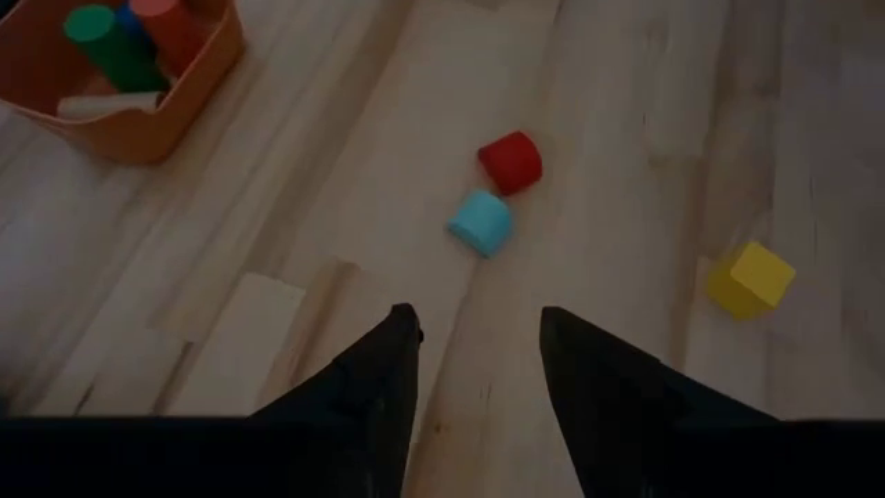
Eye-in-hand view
1. How much approach distance remains between the fingertips and the red block near [508, 157]?
(A) 3.2 cm (B) 10.9 cm (C) 20.1 cm (D) 5.9 cm
(C)
2. right shift needed to reach the red block near [508, 157]?
(A) No (B) Yes
(B)
3. How far is the light blue block near [480, 226] in front of your fingers, counting only the direction they point?
(A) 63.3 cm (B) 8.8 cm (C) 32.8 cm (D) 17.0 cm
(D)
4. In the gripper's own coordinates, how far up or down is the red block near [508, 157] from its approach axis?
up 1.4 cm
